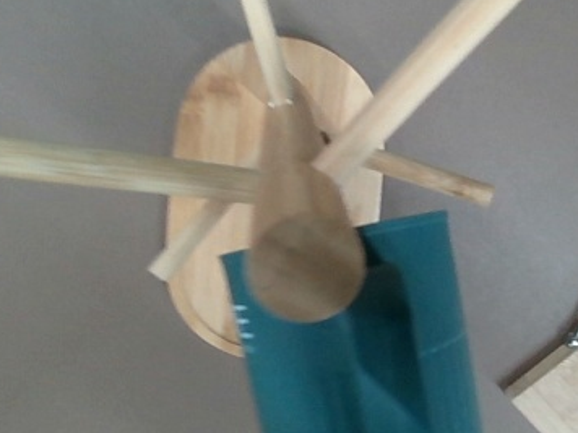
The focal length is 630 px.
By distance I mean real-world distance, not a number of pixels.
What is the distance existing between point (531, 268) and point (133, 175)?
35.9 cm

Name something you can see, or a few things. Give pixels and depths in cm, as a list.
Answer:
- cup (358,370): 16.3 cm

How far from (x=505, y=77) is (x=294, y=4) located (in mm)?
142

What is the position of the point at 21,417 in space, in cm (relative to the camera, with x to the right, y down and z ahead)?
(-19.1, 14.6, 46.9)

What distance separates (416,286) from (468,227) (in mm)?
281

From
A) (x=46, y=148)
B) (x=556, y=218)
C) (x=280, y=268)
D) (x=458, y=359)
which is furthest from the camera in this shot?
(x=556, y=218)

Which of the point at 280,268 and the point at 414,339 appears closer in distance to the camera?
the point at 280,268

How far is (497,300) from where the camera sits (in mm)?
451

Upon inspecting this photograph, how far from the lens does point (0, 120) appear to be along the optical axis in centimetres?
40.7

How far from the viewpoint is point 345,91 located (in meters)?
0.394

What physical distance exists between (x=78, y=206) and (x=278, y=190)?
31.1cm

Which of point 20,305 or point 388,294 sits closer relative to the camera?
point 388,294

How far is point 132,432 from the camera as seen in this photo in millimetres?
476

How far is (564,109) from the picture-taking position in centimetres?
41.0

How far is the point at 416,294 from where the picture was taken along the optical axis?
16.8 cm

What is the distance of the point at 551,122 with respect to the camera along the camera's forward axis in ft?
1.353

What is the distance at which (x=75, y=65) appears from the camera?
399mm

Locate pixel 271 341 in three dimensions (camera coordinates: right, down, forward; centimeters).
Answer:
(-0.4, 3.5, 17.5)
